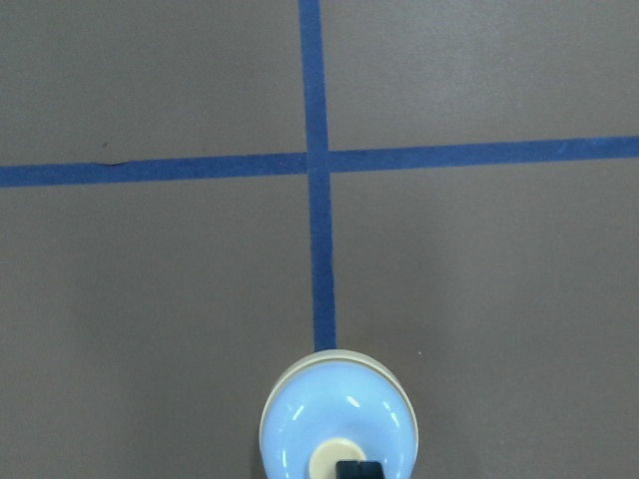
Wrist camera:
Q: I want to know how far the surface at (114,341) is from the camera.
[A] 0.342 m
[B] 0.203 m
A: B
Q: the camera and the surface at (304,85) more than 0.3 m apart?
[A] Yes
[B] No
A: B
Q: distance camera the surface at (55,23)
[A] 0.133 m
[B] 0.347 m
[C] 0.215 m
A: C
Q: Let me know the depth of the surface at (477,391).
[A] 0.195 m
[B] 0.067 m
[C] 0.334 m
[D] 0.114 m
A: A
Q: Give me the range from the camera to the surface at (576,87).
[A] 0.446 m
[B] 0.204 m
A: B
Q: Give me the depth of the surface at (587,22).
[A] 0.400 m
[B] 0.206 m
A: B
